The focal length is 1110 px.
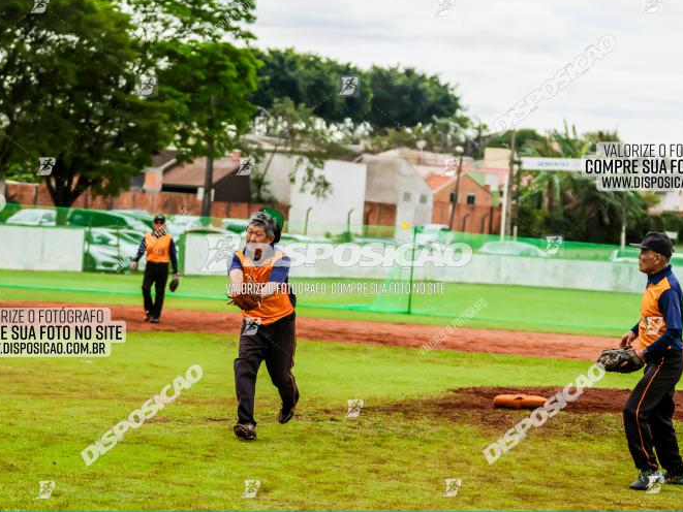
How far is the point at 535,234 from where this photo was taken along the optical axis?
231 ft

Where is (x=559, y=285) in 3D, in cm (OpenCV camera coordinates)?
(784, 106, 4000)

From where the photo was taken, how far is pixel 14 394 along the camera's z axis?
11812 mm

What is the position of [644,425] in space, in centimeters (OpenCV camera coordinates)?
(237, 133, 869)

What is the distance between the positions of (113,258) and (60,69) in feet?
37.9

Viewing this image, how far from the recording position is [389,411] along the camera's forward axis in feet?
39.4

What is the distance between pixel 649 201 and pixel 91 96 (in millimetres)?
46856

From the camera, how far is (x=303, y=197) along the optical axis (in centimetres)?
6633

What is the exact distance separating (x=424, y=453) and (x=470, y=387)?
16.3ft

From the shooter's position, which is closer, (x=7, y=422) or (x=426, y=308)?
(x=7, y=422)

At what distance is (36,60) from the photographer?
41.7 m

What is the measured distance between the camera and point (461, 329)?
2521 centimetres

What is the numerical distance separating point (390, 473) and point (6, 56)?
1427 inches

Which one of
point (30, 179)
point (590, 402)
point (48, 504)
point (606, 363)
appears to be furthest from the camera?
point (30, 179)

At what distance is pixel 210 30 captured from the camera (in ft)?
162

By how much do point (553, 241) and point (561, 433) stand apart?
24.7 m

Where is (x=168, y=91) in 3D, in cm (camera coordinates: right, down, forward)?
(-731, -698, 4735)

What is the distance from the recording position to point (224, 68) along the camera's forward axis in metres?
48.9

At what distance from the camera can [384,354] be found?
18801mm

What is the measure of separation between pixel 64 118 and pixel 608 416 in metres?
34.4

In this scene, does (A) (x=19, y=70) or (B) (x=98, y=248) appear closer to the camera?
(B) (x=98, y=248)

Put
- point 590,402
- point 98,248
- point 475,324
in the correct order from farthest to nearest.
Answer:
1. point 98,248
2. point 475,324
3. point 590,402
